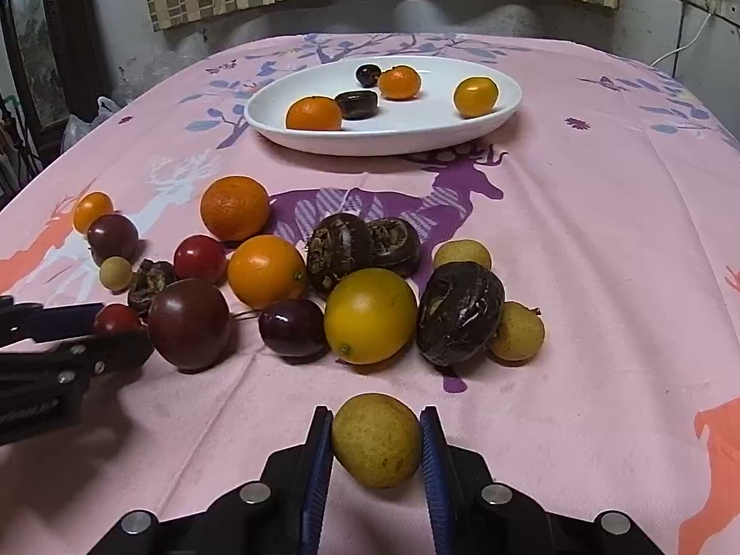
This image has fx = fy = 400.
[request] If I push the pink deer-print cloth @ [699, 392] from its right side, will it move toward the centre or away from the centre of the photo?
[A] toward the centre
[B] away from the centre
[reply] A
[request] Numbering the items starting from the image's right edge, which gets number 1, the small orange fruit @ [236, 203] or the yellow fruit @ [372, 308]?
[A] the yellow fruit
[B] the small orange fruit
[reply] A
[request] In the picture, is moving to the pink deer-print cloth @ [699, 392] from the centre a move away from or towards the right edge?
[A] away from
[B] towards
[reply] B
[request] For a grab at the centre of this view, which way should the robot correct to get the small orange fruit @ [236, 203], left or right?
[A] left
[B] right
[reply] A
